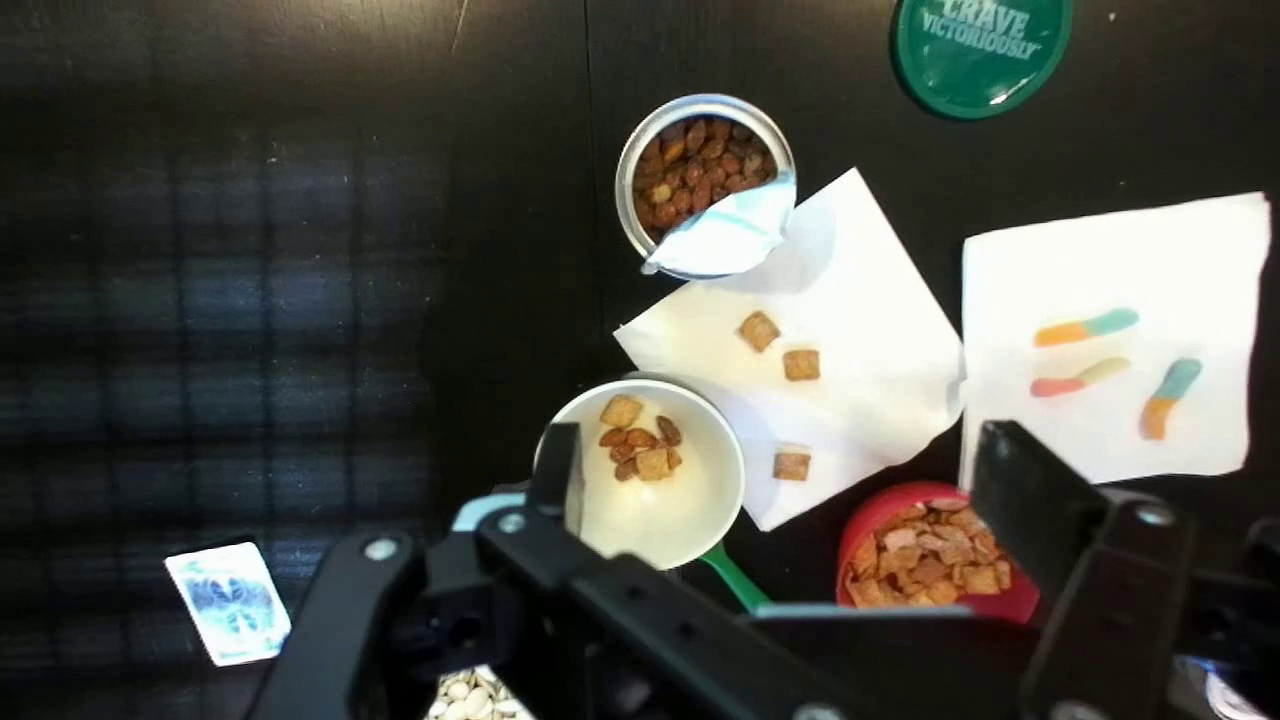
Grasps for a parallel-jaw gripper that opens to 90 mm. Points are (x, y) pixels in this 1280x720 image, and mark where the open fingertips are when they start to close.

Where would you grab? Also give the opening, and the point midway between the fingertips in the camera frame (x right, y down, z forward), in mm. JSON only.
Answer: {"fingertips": [[707, 178], [751, 281]], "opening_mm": 58, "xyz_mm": [44, -69, 378]}

